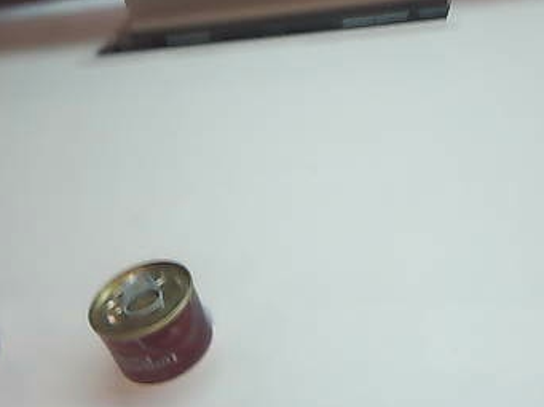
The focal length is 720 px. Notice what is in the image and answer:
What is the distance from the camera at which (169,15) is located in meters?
0.817

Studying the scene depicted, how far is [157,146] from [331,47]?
0.594 ft

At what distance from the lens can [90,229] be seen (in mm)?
514

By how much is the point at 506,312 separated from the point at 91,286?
0.252m

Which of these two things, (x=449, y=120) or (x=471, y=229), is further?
(x=449, y=120)

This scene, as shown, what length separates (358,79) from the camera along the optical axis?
0.582 m

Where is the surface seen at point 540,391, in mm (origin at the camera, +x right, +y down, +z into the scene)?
(117, 82, 311)

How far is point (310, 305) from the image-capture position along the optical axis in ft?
1.287

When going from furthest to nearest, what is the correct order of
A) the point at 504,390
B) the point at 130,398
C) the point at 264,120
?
the point at 264,120 > the point at 130,398 > the point at 504,390

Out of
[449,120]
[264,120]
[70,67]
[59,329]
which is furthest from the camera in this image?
[70,67]

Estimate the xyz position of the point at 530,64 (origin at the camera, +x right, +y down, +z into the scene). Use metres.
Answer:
(0.193, -0.104, 0.528)

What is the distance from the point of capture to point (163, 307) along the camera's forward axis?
0.369 meters

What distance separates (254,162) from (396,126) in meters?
0.105

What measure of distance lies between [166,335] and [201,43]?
0.430 m

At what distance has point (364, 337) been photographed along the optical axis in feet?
1.194

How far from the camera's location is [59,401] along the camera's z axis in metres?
0.390

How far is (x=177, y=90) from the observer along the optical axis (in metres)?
0.657

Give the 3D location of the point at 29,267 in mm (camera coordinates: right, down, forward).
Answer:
(-160, 42, 497)

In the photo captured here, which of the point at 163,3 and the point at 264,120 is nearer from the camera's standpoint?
the point at 264,120

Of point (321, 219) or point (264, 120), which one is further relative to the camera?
point (264, 120)

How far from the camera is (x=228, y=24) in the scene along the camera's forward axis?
74.8cm

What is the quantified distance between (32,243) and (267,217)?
17.1cm

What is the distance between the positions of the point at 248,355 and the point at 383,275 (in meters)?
0.085
